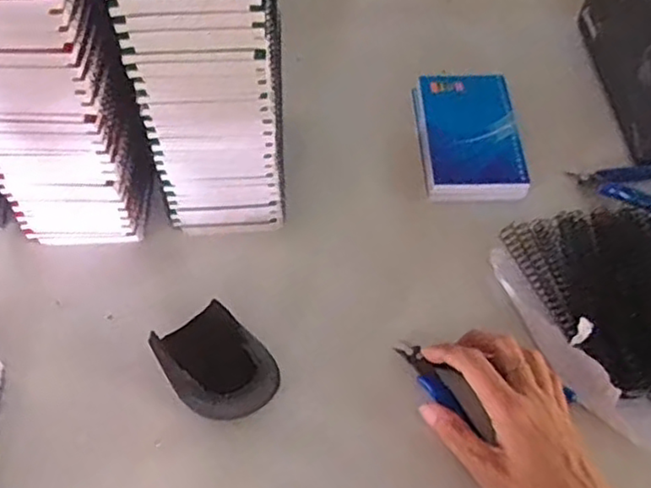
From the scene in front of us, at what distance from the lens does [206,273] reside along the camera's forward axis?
546 mm

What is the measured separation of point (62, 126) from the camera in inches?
17.22

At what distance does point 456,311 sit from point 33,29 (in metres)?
0.34

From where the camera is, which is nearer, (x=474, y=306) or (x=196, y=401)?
(x=196, y=401)

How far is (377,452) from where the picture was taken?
455 millimetres

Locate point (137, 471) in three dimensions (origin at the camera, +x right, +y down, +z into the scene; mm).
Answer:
(-127, 154, 450)

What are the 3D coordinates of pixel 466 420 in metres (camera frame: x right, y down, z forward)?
(0.097, 0.122, 0.464)

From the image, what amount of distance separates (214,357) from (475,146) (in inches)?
11.32

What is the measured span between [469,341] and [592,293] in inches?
4.81

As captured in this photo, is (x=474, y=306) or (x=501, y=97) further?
(x=501, y=97)

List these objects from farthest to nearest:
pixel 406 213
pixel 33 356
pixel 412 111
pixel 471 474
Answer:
pixel 412 111
pixel 406 213
pixel 33 356
pixel 471 474

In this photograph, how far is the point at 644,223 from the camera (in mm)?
546

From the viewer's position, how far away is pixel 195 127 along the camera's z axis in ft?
1.53

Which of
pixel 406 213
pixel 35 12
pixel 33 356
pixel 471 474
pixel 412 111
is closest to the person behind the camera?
pixel 35 12

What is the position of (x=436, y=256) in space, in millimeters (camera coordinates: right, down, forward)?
(89, 10, 541)

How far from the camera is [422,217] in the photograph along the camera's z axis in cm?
55.8

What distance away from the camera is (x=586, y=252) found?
539mm

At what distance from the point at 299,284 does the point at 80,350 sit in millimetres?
171

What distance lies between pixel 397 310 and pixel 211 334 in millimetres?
143

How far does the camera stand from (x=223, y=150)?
48.7 cm

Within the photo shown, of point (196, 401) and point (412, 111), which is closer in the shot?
point (196, 401)

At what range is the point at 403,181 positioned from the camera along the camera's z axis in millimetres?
578

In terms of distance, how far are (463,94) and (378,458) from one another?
33.0 centimetres
